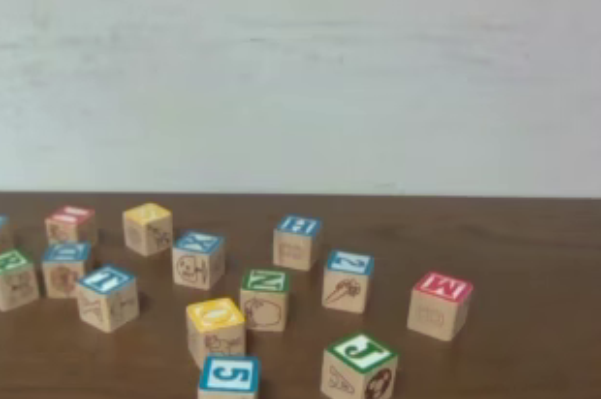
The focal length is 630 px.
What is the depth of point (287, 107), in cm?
57.2
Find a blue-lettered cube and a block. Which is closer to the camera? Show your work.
Blue-lettered cube: at (200, 258), depth ≈ 45.4 cm
Block: at (359, 359), depth ≈ 34.4 cm
Comparison: 34.4 < 45.4
Answer: block
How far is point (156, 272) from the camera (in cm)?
49.2
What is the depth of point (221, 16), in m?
0.537
